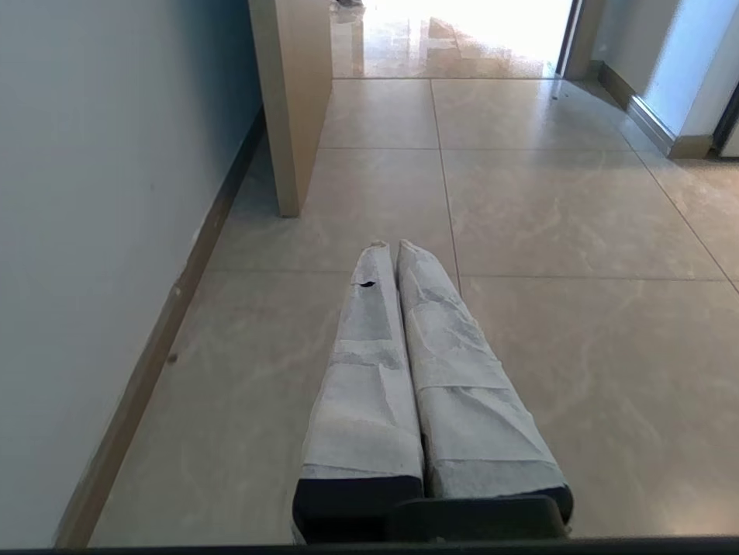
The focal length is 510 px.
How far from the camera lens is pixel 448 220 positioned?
4.353 ft

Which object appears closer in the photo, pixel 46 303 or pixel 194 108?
pixel 46 303

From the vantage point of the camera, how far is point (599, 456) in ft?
2.715

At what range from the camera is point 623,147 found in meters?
1.619

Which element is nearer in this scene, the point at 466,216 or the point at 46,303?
the point at 46,303

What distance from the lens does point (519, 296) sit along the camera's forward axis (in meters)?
1.112

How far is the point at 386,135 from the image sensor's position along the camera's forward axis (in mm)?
1696

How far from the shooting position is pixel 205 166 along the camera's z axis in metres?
1.208

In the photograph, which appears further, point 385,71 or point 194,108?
point 385,71

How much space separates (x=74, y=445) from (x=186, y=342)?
0.332 meters

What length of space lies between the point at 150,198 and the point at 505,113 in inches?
52.48

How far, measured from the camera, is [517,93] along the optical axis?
195.0 centimetres

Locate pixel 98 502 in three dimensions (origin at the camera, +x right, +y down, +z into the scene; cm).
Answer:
(-40.6, 33.7, 73.5)

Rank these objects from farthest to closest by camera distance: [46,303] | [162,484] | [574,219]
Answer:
[574,219]
[162,484]
[46,303]

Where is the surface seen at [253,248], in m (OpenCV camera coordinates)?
(-0.287, -0.069, 1.233)

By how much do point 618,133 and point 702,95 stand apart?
0.882 feet

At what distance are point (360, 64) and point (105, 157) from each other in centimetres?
168.0

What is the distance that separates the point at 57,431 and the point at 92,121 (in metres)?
0.439

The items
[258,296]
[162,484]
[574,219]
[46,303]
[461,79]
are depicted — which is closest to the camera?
[46,303]

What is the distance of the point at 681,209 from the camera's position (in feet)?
4.468

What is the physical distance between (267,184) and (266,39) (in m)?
0.483

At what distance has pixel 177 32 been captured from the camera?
102.6 cm

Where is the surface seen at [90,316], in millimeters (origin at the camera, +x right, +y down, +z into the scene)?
(-413, 57, 729)
